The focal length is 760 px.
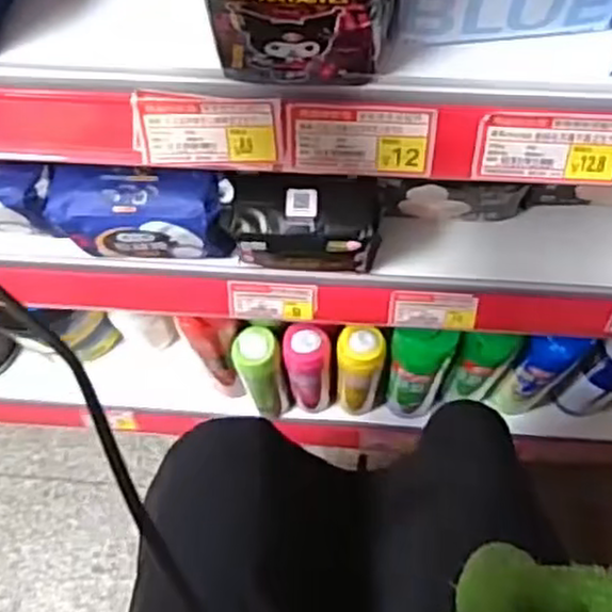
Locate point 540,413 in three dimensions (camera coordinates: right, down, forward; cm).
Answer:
(29.6, 13.0, 98.6)

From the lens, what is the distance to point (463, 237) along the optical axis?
24.77 inches

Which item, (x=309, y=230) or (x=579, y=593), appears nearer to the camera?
(x=579, y=593)

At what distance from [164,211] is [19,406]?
592 mm

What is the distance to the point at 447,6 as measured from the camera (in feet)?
1.111

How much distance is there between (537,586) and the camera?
0.426 m

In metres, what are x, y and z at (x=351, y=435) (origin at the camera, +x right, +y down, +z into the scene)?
(0.058, 0.159, 0.994)

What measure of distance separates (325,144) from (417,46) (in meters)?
0.067

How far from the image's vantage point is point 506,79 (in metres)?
0.377

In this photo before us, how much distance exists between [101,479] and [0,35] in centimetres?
79.3

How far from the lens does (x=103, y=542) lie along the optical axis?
1.053 m

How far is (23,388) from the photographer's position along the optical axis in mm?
1018

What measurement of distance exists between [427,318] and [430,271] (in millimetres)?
39

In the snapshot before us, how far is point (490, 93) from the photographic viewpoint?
380mm

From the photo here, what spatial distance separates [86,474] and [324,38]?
2.872 ft

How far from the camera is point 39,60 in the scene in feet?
1.272

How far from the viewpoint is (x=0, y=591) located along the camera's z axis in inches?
40.79

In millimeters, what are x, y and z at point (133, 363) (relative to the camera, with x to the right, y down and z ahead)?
(-221, 68, 996)

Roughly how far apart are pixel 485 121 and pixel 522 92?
0.095 ft

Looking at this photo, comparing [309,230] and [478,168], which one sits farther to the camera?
[309,230]
